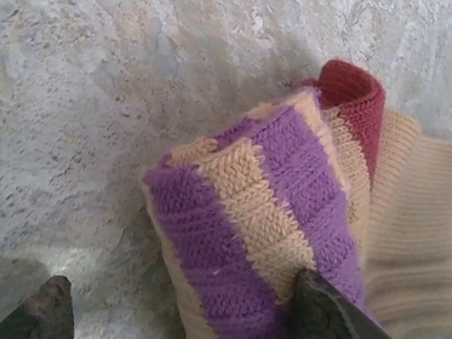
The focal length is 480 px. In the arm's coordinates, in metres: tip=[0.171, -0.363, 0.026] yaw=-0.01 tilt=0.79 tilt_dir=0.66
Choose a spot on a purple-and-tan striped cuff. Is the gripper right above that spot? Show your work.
Purple-and-tan striped cuff: at (257, 208)
Where the gripper would land: (183, 300)
Error right in the image ≈ 0.007 m
Error up in the image ≈ 0.019 m
Image right, in the arm's axes = (cos(yaw), sin(yaw)) = (cos(-0.01), sin(-0.01)) = (1.000, -0.010)
Image up, in the arm's axes = (-sin(yaw), cos(yaw)) = (0.010, 1.000)
Move = error right × image right + error up × image up = 0.007 × (1.000, -0.010) + 0.019 × (0.010, 1.000) = (0.007, 0.019) m
New position = tip + move = (0.171, -0.363) + (0.007, 0.019) = (0.178, -0.344) m
Distance to move = √(0.007² + 0.019²) = 0.02025 m
Lined up (within 0.02 m)? 0.02025 ≥ 0.02, so no
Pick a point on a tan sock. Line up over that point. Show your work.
Tan sock: at (445, 220)
Where the gripper would land: (183, 300)
Error right in the image ≈ 0.121 m
Error up in the image ≈ 0.000 m
Image right, in the arm's axes = (cos(yaw), sin(yaw)) = (cos(-0.01), sin(-0.01)) = (1.000, -0.010)
Image up, in the arm's axes = (-sin(yaw), cos(yaw)) = (0.010, 1.000)
Move = error right × image right + error up × image up = 0.121 × (1.000, -0.010) + 0.000 × (0.010, 1.000) = (0.121, -0.001) m
New position = tip + move = (0.171, -0.363) + (0.121, -0.001) = (0.292, -0.364) m
Distance to move = √(0.121² + (-0.001)²) = 0.121 m
Lined up before moving (within 0.02 m)? 0.121 ≥ 0.02, so no
